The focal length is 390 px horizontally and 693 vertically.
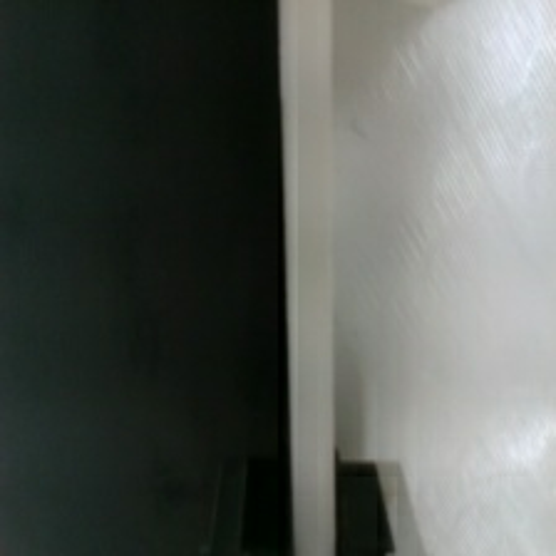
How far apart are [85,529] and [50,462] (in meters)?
0.014

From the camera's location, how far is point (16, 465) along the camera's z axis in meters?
0.105

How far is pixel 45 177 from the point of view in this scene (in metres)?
0.092

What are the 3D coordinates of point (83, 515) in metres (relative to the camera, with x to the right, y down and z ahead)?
(-0.054, 0.037, 0.106)

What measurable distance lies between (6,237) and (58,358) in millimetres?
20

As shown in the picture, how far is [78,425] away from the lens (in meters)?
0.102

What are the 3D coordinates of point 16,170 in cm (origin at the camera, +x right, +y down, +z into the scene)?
(-6.2, -1.4, 9.2)

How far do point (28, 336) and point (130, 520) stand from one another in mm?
37

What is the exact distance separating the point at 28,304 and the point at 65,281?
0.42 inches

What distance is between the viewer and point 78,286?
0.315ft

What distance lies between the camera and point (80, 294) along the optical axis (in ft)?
0.316

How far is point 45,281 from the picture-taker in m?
0.096

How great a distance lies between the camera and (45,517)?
107 millimetres

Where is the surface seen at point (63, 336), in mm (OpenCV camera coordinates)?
(-55, 9, 98)

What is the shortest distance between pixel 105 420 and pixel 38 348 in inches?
0.76

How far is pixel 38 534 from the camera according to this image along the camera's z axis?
10.8 centimetres

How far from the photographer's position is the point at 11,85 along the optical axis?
3.49 inches
